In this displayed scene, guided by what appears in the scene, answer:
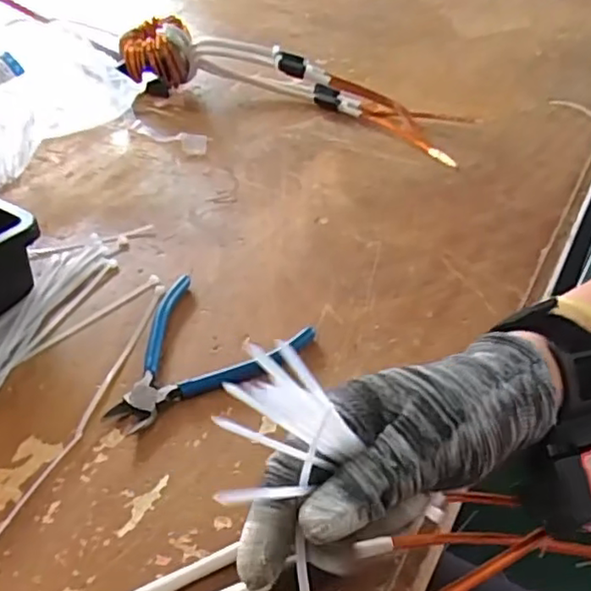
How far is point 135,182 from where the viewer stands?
629mm

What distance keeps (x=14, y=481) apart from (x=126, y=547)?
0.275ft

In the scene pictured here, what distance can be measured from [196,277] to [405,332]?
0.173m

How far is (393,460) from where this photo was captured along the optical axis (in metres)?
0.239

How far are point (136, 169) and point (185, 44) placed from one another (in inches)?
7.57

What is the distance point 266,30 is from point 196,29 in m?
0.107

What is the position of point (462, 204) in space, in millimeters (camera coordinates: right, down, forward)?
(156, -84, 598)

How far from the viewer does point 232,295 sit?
1.615 feet

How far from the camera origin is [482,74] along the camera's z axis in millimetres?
838

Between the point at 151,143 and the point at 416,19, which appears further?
the point at 416,19

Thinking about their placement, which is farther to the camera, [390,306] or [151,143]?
[151,143]

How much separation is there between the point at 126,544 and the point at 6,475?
0.090m

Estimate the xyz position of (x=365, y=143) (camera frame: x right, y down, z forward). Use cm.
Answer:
(7.6, -16.2, 69.7)

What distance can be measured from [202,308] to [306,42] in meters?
0.614

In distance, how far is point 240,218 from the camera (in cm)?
58.4

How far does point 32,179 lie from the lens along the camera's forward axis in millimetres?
642

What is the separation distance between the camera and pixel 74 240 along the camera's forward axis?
1.830 ft

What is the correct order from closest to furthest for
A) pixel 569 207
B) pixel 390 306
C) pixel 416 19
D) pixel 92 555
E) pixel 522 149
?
pixel 92 555
pixel 390 306
pixel 569 207
pixel 522 149
pixel 416 19

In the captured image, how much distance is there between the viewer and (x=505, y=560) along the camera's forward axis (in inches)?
10.82

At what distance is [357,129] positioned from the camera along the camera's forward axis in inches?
28.54

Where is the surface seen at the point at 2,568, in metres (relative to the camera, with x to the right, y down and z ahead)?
(-0.152, 0.141, 0.317)

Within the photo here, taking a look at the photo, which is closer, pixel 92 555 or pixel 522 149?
pixel 92 555

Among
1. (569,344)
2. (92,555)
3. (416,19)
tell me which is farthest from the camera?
(416,19)
